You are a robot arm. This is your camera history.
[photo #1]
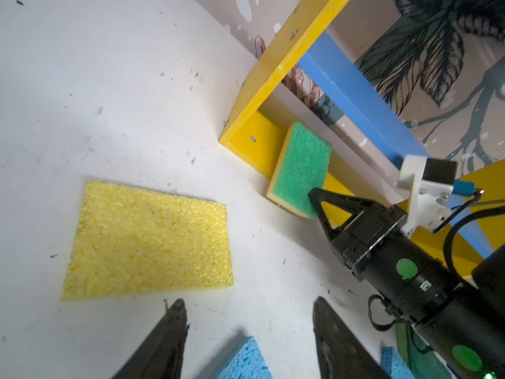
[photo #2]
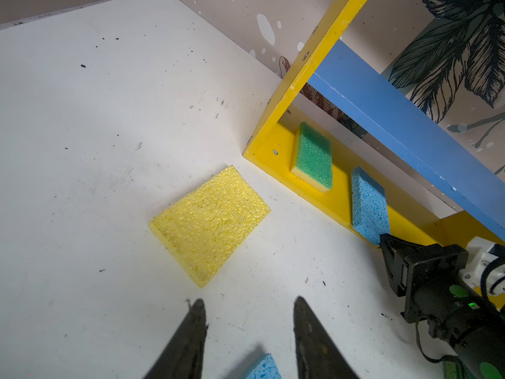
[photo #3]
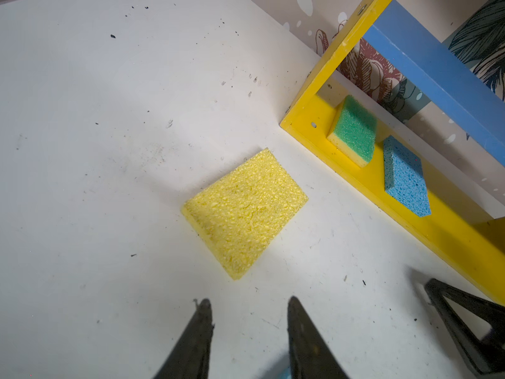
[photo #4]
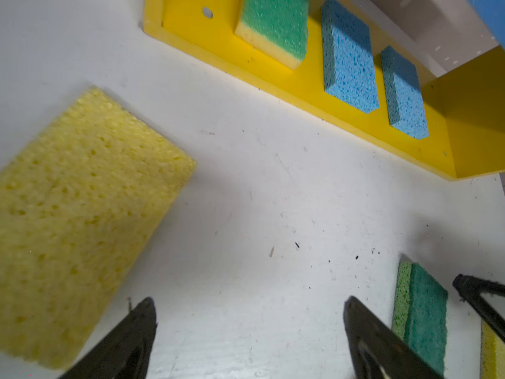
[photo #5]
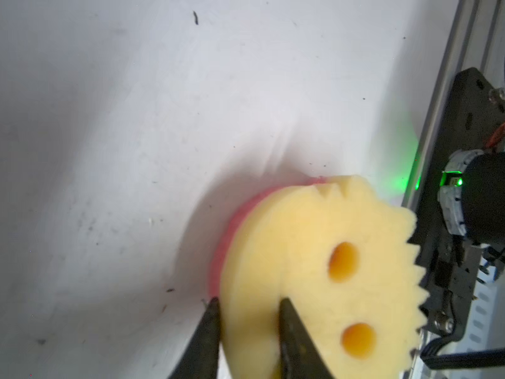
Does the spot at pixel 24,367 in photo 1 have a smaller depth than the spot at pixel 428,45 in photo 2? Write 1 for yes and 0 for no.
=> 1
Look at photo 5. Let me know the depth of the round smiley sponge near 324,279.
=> 9 cm
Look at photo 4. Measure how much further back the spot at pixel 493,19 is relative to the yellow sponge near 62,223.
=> 3 cm
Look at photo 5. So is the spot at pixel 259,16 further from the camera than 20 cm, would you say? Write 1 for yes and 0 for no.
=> 0
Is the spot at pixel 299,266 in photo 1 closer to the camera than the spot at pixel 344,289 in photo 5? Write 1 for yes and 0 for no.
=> 0
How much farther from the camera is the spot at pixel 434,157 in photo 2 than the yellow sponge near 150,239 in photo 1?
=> 11 cm
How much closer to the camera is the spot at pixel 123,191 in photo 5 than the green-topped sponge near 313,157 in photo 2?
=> 26 cm
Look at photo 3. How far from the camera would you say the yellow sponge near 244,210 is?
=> 20 cm
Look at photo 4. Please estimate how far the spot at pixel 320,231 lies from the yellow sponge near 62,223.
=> 20 cm
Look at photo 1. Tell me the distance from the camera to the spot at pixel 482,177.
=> 46 cm
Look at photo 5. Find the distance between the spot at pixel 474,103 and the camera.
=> 18 cm
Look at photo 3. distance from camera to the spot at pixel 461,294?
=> 24 cm
